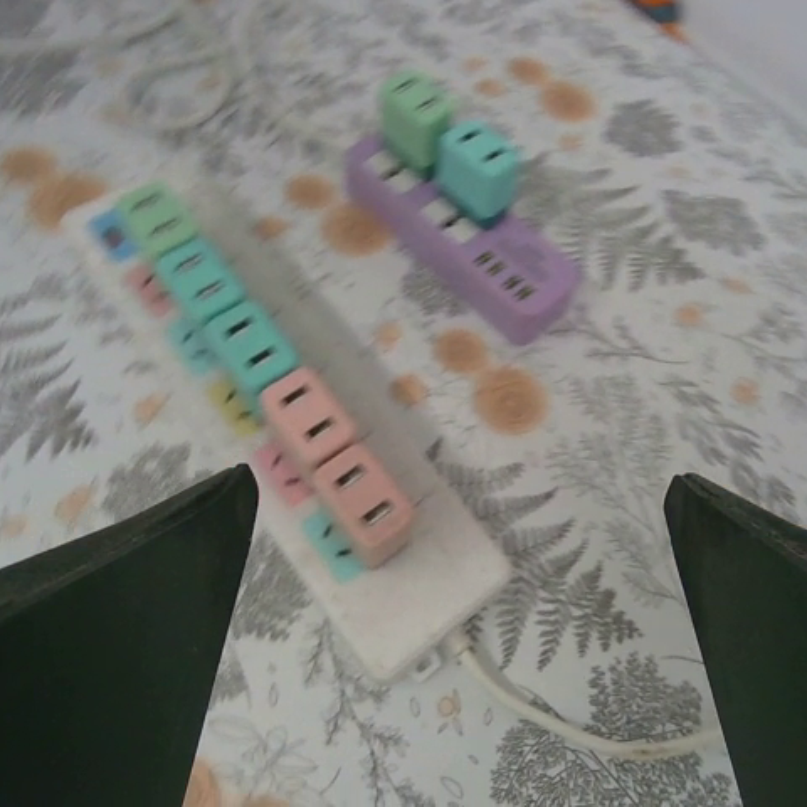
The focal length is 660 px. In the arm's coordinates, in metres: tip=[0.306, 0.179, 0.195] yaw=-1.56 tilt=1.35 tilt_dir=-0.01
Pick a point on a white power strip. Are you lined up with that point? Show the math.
White power strip: pixel (399, 609)
Going straight down, the gripper lands at: (421, 611)
Offset right in the image ≈ -0.010 m
Offset up in the image ≈ 0.000 m
Image right, in the arm's axes = (cos(yaw), sin(yaw)) = (cos(-1.56), sin(-1.56)) = (0.011, -1.000)
Image up, in the arm's axes = (-sin(yaw), cos(yaw)) = (1.000, 0.011)
Move = offset right × image right + offset up × image up = -0.010 × (0.011, -1.000) + 0.000 × (1.000, 0.011) = (0.000, 0.010) m
Goal = tip + move = (0.306, 0.179) + (0.000, 0.010) = (0.306, 0.189) m
Length of the move = √(0.000² + 0.010²) = 0.010 m
Lined up (within 0.02 m)? 0.010 < 0.02, so yes
